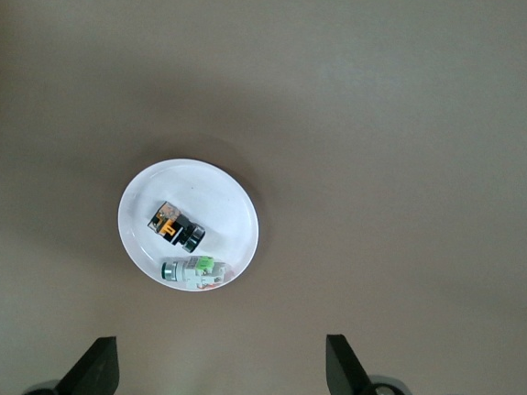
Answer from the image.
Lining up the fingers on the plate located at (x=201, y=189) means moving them 4.2 cm left and 5.6 cm up.
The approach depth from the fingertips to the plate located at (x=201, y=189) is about 29.6 cm.
